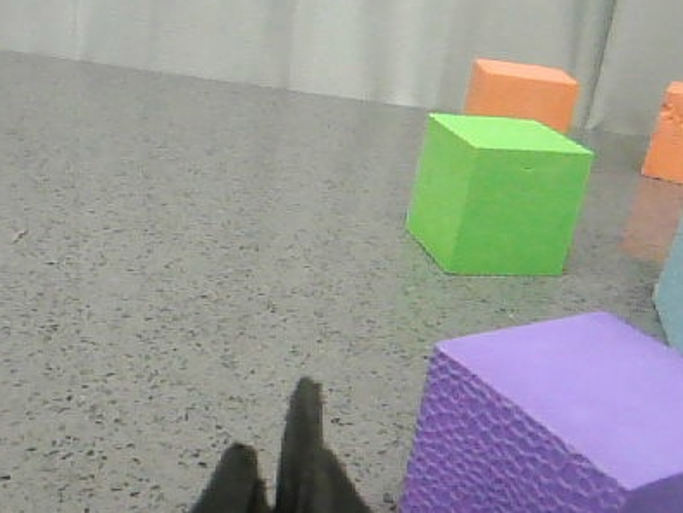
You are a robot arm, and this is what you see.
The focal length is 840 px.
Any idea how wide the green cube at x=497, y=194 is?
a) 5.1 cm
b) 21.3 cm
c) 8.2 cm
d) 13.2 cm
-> c
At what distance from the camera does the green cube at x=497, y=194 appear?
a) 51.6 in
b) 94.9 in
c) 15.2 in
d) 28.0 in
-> c
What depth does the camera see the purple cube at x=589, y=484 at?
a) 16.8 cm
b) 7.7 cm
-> a
